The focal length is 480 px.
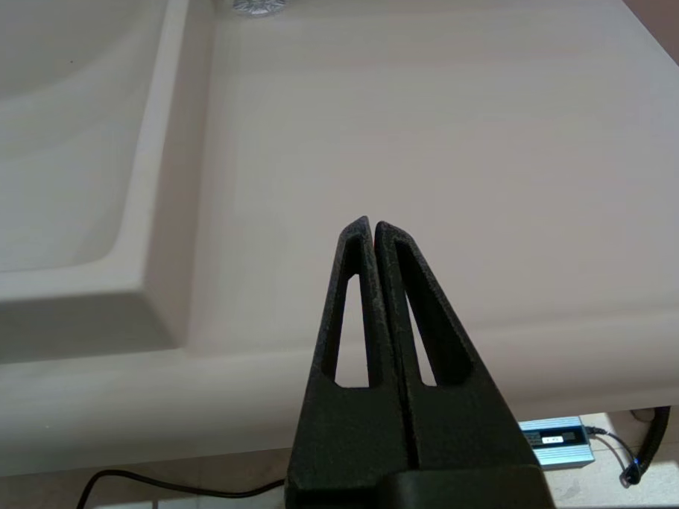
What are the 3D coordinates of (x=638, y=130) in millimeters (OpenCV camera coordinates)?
(219, -91, 348)

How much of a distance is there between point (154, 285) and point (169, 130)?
0.085m

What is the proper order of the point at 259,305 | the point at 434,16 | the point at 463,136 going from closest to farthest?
the point at 259,305 → the point at 463,136 → the point at 434,16

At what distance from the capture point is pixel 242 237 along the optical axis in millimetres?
293

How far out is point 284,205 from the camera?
31.0 centimetres

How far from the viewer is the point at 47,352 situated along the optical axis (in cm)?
21.7

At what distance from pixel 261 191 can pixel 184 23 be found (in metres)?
0.109

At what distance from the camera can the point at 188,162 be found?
0.288 metres

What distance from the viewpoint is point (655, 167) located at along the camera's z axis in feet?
1.062

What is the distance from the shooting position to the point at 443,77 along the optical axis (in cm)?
39.8

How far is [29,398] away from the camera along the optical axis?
21.5 cm

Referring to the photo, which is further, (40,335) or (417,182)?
(417,182)

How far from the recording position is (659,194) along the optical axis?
30.9 centimetres

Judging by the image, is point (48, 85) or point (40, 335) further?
point (48, 85)

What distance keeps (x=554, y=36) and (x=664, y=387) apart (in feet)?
1.068

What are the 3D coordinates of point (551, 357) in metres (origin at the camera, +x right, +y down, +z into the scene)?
(0.103, 0.050, 0.232)

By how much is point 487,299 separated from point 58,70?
1.421ft

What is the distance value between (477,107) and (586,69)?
0.363ft

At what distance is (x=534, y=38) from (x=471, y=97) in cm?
11.3

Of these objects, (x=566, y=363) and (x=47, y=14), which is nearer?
(x=566, y=363)

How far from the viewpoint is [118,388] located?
0.720ft

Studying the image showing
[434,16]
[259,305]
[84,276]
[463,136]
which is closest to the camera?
[84,276]

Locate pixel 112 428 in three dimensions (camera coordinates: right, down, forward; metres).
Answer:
(-0.104, 0.080, 0.220)
